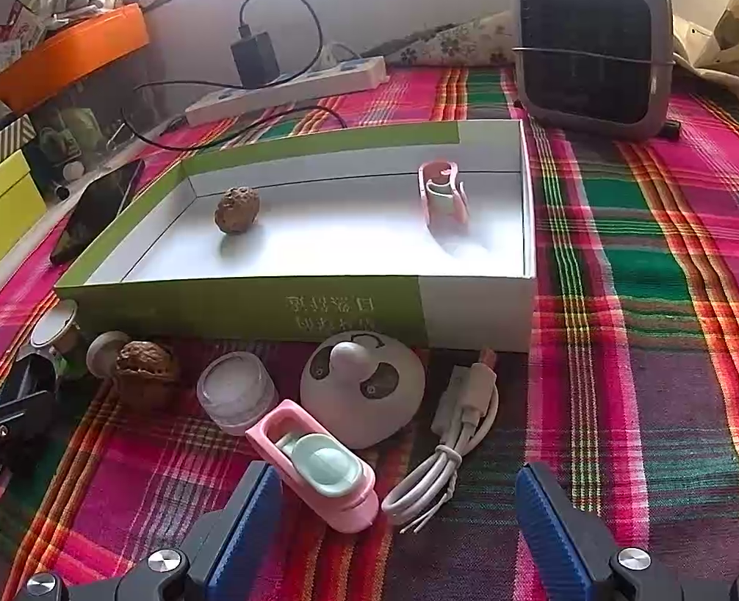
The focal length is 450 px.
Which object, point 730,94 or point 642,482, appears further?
point 730,94

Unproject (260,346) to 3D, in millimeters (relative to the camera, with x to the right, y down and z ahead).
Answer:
(-47, 19, 188)

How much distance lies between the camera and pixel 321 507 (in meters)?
0.118

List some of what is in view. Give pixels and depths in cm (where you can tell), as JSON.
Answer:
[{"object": "white panda gadget", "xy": [363, 389], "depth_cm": 13.9}, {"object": "pink clip", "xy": [442, 203], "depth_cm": 22.3}, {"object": "small grey heater", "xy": [593, 47], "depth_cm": 24.6}, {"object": "white cable", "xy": [442, 458]}, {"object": "pink-and-mint clip", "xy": [321, 467], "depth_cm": 11.4}, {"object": "walnut", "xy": [236, 209], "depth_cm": 25.1}]

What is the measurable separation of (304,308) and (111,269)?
159mm

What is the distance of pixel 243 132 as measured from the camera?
444 millimetres

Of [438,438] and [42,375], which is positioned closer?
[438,438]

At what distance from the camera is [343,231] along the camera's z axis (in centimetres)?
24.1

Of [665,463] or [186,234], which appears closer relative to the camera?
[665,463]

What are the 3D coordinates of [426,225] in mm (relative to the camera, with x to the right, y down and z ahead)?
(29, -39, 228)

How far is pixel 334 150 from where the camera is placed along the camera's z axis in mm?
277

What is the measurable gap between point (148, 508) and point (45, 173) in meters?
0.658

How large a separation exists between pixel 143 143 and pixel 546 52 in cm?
56.2

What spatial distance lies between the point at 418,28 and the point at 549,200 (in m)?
0.422

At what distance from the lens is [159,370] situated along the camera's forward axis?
164mm

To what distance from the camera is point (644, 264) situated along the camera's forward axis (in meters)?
0.180

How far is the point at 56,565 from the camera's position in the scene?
0.403 feet

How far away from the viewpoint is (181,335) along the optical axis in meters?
0.202
